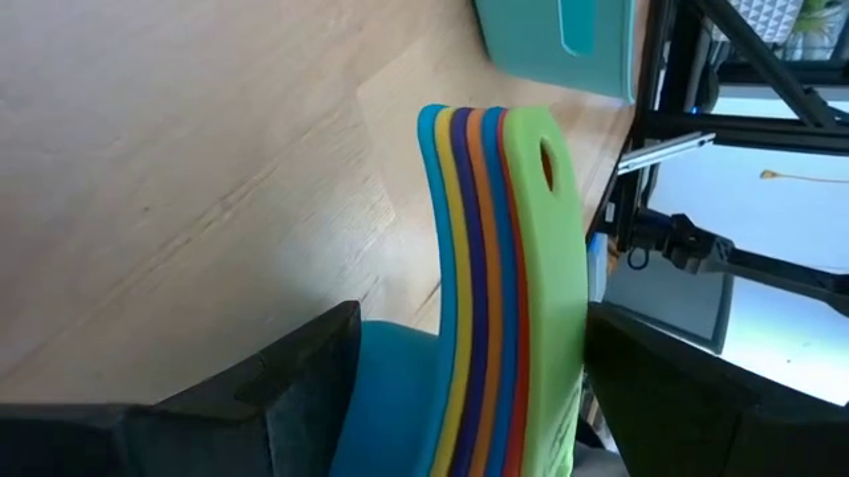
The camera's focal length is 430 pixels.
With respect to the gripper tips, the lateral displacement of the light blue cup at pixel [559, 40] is 3.6 cm to the right.
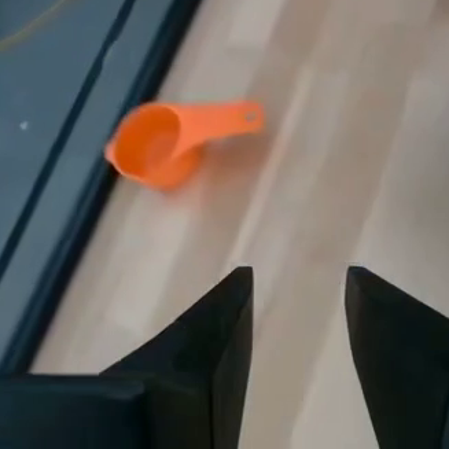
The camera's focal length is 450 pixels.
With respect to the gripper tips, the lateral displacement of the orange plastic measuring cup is 9.5 cm to the left.
